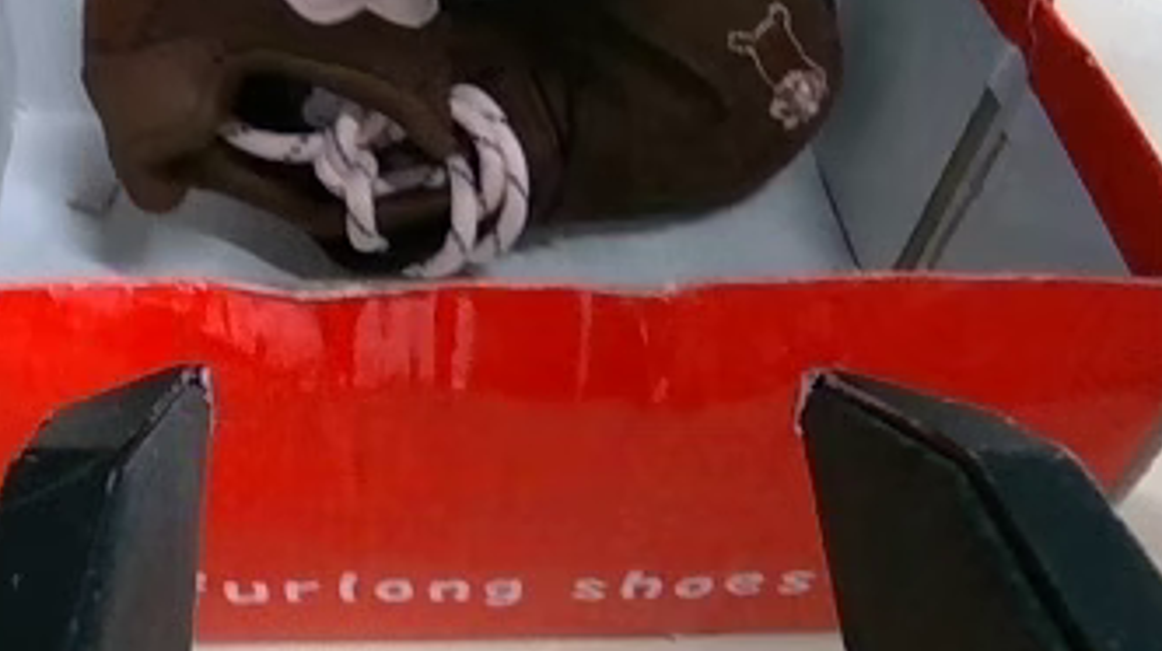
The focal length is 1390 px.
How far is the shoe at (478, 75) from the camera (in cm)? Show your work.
Actual span ~ 14.2 cm
Endpoints: (86, 19), (817, 124)
Apparent span = sqrt((817 - 86)**2 + (124 - 19)**2) = 739 px
Distance = focal length * actual span / apparent span = 1390 * 14.2 / 739 = 26.7 cm
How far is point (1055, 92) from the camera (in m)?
0.23
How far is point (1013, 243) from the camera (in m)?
0.23
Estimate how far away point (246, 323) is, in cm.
17.5
